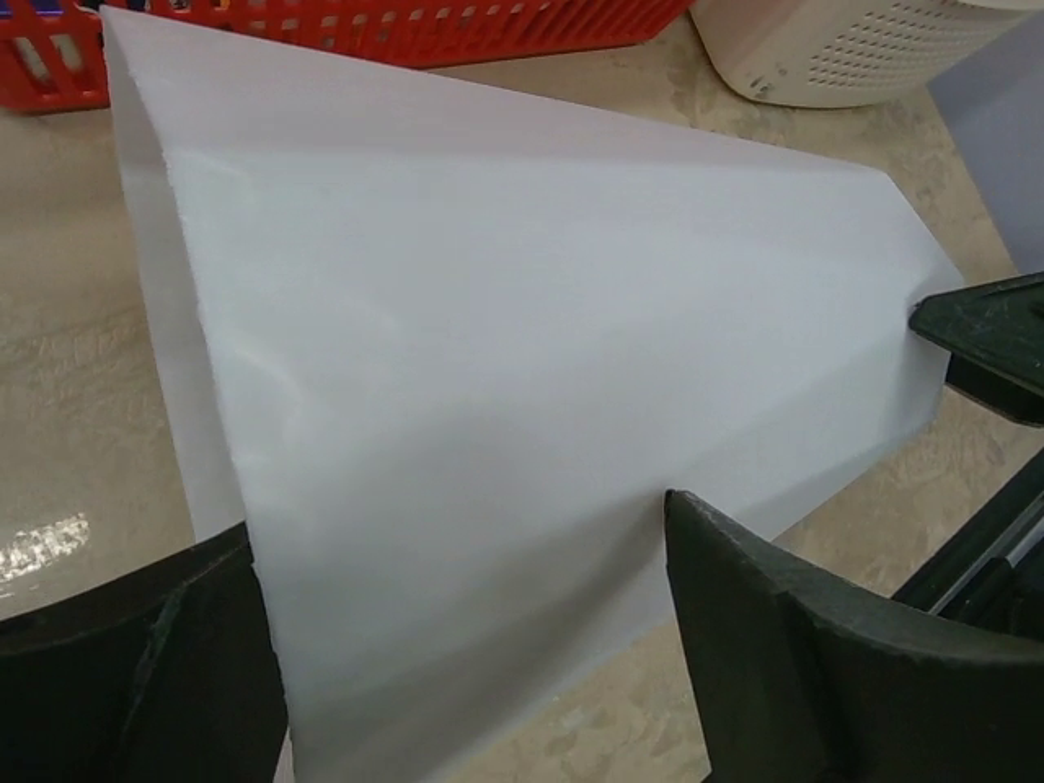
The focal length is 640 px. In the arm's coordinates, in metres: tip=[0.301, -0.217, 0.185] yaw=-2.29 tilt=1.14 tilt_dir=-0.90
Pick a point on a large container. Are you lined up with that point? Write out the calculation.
Large container: pixel (791, 53)
Spot straight below the gripper: (497, 501)
Gap right in the picture ≈ 0.241 m
Gap up in the picture ≈ 0.316 m
Picture right, in the arm's axes = (cos(yaw), sin(yaw)) = (cos(-2.29), sin(-2.29)) = (-0.659, -0.752)
Picture up, in the arm's axes = (-sin(yaw), cos(yaw)) = (0.752, -0.659)
Move = gap right × picture right + gap up × picture up = 0.241 × (-0.659, -0.752) + 0.316 × (0.752, -0.659) = (0.079, -0.389) m
Goal = tip + move = (0.301, -0.217) + (0.079, -0.389) = (0.380, -0.606) m
Distance to move = √(0.079² + (-0.389)²) = 0.397 m
Lined up (within 0.02 m)? 0.397 ≥ 0.02, so no
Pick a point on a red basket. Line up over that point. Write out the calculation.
Red basket: pixel (53, 64)
Spot straight below the gripper: (497, 501)
Gap right in the picture ≈ -0.146 m
Gap up in the picture ≈ 0.175 m
Picture right, in the arm's axes = (cos(yaw), sin(yaw)) = (cos(-2.29), sin(-2.29)) = (-0.659, -0.752)
Picture up, in the arm's axes = (-sin(yaw), cos(yaw)) = (0.752, -0.659)
Move = gap right × picture right + gap up × picture up = -0.146 × (-0.659, -0.752) + 0.175 × (0.752, -0.659) = (0.228, -0.006) m
Goal = tip + move = (0.301, -0.217) + (0.228, -0.006) = (0.529, -0.223) m
Distance to move = √(0.228² + (-0.006)²) = 0.228 m
Lined up before moving (within 0.02 m)? 0.228 ≥ 0.02, so no
